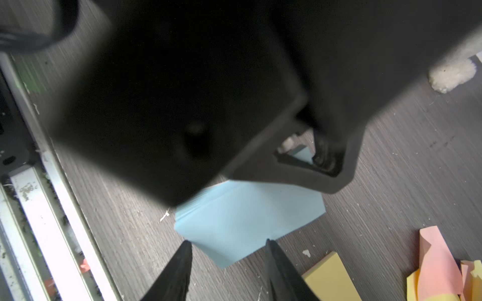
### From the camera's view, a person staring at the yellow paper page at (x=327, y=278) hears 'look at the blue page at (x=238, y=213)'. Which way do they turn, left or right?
left

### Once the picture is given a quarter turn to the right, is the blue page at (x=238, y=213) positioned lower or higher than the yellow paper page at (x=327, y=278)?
higher

